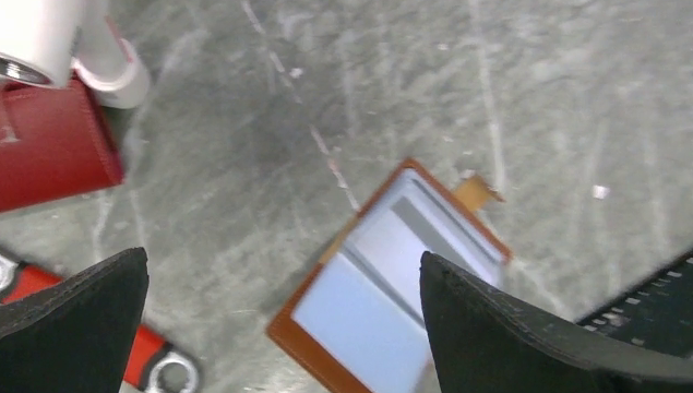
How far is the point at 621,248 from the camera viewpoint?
0.374 m

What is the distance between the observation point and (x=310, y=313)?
0.931 feet

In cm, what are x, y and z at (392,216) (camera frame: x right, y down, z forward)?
(2.9, 1.4, 31.8)

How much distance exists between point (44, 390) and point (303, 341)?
0.206m

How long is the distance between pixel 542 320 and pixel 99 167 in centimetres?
26.0

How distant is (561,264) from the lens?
1.189 ft

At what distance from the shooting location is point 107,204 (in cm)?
29.6

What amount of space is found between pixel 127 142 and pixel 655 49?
407 mm

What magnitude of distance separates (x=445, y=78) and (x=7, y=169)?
0.965ft

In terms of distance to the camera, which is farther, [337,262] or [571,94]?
[571,94]

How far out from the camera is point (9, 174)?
0.253 metres

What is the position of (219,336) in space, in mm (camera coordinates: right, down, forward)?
(-85, 93, 305)

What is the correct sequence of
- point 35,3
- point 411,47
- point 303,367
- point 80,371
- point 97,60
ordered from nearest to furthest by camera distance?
point 80,371
point 35,3
point 97,60
point 303,367
point 411,47

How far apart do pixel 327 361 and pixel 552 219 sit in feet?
0.655

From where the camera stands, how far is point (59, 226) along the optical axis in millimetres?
288

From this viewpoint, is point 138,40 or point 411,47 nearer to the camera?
point 138,40

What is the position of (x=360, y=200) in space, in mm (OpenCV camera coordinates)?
(9, 3, 333)

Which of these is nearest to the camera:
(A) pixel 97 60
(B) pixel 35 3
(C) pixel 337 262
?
(B) pixel 35 3

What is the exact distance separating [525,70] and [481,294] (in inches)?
11.99

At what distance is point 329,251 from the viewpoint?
1.065 feet

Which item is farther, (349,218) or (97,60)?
(349,218)

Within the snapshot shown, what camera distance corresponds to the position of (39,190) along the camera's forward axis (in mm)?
265

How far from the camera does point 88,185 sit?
275 millimetres
